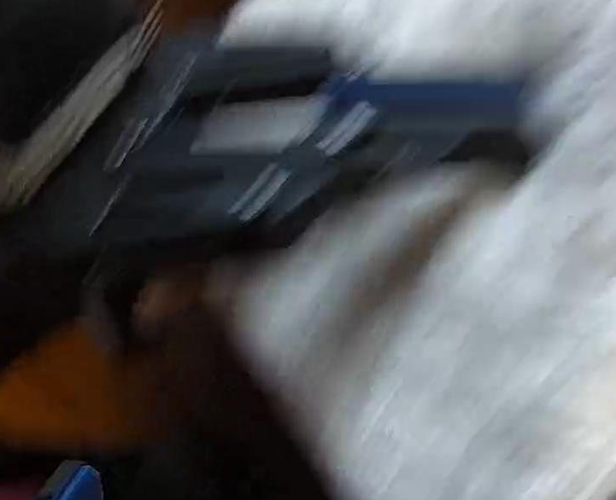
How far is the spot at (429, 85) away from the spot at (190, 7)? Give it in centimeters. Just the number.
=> 142.1
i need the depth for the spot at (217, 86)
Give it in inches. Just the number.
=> 4.3
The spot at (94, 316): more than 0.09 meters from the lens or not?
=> Yep.
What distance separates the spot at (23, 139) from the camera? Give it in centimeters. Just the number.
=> 12.0
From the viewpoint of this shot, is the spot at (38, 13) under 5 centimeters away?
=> Nope.
